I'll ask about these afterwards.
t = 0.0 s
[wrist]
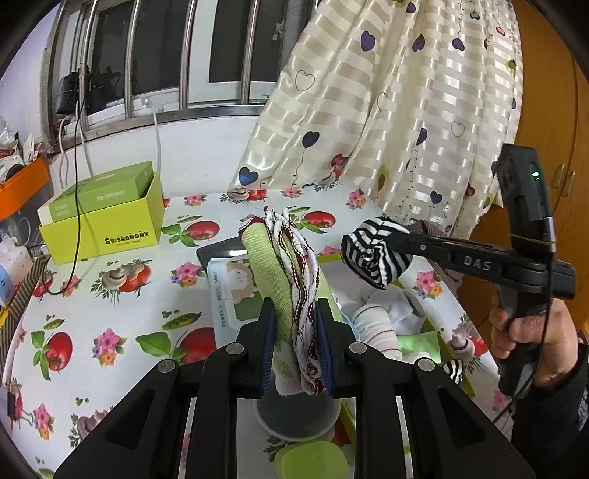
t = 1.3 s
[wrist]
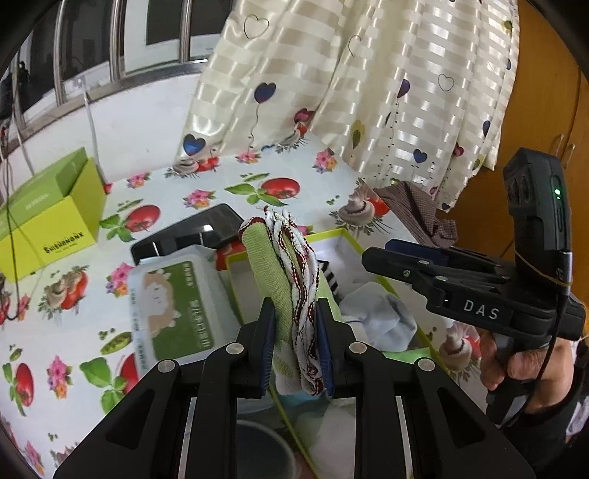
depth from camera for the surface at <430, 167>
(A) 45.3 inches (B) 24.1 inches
B

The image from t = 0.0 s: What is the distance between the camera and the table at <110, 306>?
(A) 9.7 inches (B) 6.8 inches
A

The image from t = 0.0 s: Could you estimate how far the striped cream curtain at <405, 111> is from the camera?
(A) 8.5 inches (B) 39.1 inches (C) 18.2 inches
C

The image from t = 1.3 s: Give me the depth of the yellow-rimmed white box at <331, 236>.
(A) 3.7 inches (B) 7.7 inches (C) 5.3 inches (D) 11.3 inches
D

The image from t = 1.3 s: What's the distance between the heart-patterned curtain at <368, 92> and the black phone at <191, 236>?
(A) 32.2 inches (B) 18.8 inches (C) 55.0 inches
B

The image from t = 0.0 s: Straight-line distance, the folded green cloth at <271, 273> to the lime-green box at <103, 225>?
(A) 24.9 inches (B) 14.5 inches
B

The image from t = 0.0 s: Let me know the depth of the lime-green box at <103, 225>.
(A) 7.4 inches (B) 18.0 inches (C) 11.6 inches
C

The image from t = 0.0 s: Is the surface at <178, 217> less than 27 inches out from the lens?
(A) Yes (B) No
A

